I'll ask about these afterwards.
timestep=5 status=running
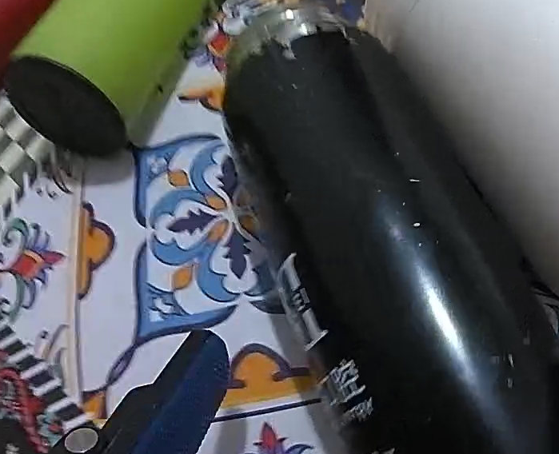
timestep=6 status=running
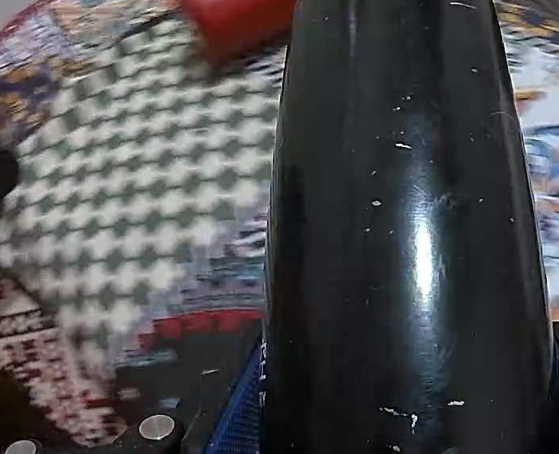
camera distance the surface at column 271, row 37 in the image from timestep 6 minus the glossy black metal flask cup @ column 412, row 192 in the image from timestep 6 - 22 centimeters.
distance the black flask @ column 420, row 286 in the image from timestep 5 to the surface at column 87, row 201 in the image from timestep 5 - 16 centimeters.
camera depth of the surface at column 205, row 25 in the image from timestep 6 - 28 centimeters.
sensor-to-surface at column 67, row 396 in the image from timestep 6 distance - 24 centimeters.
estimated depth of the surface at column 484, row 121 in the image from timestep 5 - 13 centimeters.
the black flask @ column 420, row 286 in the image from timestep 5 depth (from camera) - 10 centimeters.
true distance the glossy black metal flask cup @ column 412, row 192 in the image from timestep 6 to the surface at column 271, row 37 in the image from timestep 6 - 25 centimeters.
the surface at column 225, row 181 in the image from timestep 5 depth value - 20 centimeters.
